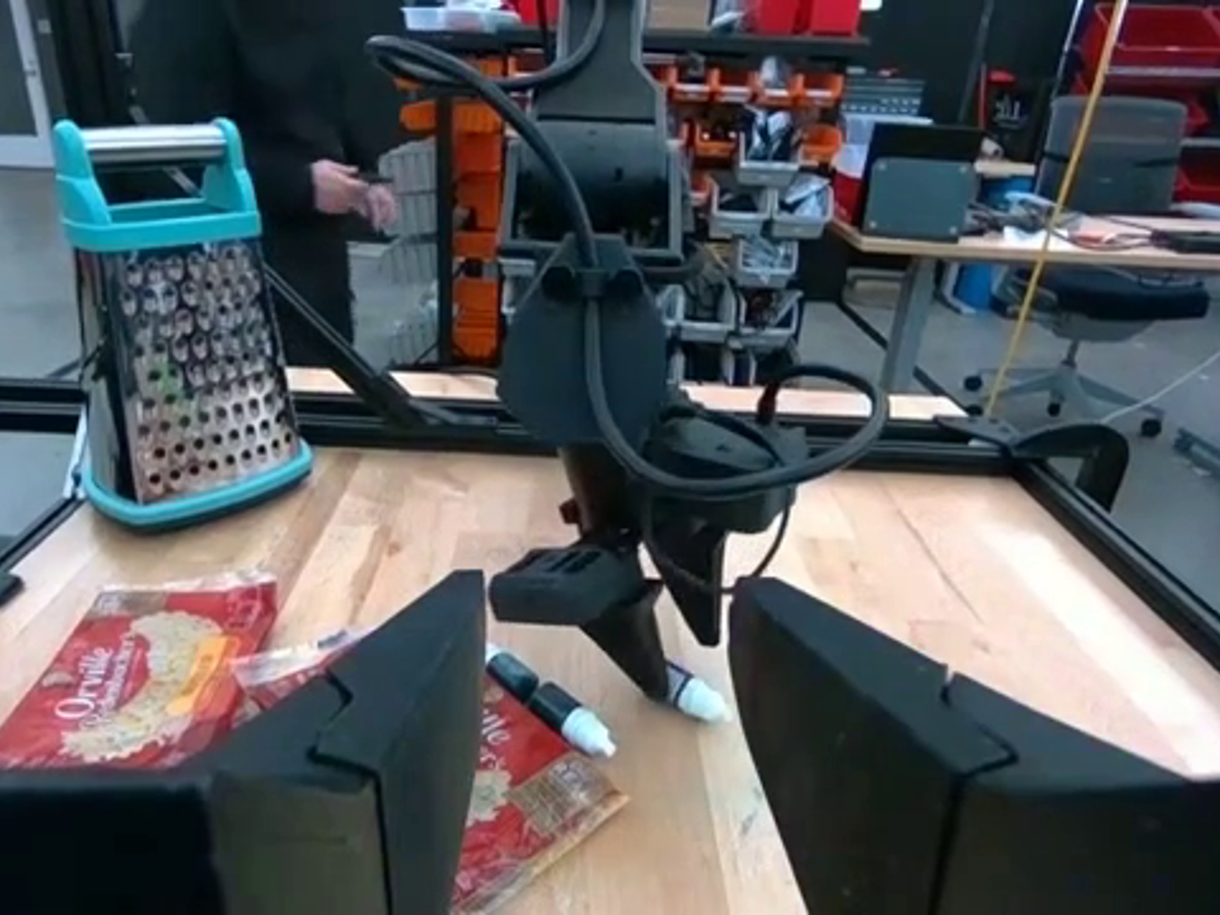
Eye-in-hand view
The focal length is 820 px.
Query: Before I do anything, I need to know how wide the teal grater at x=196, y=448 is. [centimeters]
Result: Approx. 12.2 cm
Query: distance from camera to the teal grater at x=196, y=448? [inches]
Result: Approx. 21.9 in
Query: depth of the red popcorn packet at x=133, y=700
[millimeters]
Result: Approx. 399 mm
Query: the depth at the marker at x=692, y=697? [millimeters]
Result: Approx. 419 mm
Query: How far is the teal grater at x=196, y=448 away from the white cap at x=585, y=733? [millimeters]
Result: Approx. 335 mm
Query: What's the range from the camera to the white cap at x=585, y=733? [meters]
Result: Approx. 0.386 m
